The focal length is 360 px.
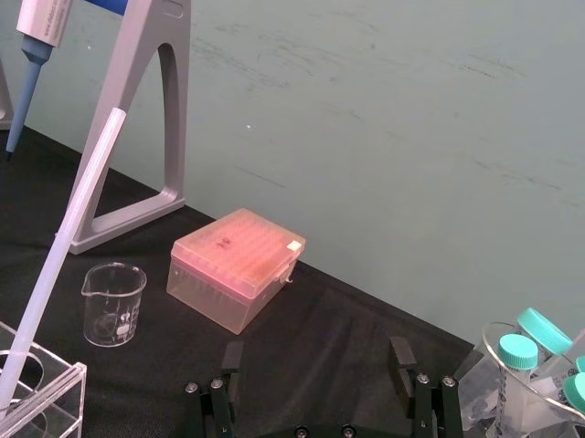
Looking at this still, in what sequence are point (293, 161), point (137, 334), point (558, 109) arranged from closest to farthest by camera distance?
point (137, 334) → point (558, 109) → point (293, 161)

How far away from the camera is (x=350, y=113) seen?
2.074 ft

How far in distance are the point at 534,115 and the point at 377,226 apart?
304 millimetres

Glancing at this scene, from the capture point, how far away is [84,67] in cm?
77.1

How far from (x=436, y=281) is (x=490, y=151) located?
0.253m

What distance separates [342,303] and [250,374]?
148 mm

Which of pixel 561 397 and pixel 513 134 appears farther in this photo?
pixel 513 134

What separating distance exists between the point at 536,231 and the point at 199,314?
22.33 inches

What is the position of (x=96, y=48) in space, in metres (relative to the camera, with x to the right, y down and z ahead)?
(-0.418, -0.370, 0.747)

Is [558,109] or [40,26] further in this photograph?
[558,109]

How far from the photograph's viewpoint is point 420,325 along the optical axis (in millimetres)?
404

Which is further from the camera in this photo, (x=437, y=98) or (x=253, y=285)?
(x=437, y=98)

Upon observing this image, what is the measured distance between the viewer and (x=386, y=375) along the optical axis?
321 mm

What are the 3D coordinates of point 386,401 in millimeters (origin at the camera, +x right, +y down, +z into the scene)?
(75, 147, 297)

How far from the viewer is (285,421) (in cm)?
25.2

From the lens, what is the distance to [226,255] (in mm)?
310

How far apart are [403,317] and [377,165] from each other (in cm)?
32.1

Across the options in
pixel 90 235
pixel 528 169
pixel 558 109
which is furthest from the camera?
pixel 528 169

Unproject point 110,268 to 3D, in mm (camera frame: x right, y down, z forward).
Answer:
(-135, 32, 260)

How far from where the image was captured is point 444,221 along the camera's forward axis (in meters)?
0.640

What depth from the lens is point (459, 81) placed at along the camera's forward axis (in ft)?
1.853

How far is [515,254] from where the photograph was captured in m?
0.619

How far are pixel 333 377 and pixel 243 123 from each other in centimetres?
53.4
